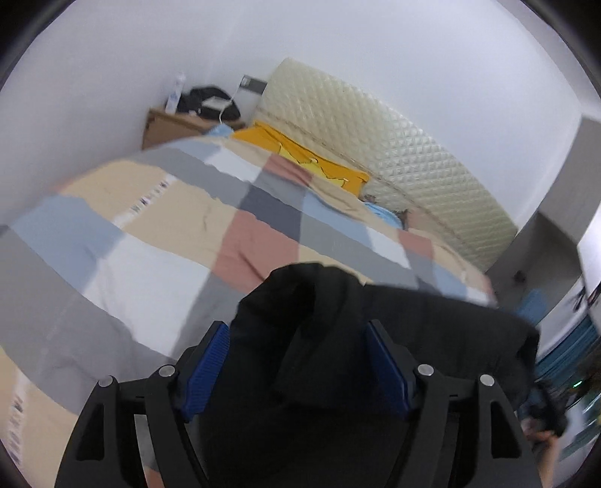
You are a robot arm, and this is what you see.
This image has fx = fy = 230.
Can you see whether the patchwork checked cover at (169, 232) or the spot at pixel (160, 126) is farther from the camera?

The farther one is the spot at pixel (160, 126).

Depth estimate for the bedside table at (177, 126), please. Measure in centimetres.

Estimated at 84.9 cm.

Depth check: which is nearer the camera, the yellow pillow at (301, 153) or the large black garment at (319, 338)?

Pretty sure it's the large black garment.

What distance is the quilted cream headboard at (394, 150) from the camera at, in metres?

Estimated at 1.012 m.

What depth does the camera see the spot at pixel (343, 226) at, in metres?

Depth: 0.767 m.

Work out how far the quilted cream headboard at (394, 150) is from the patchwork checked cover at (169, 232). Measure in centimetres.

Somewhere around 109.7 cm.

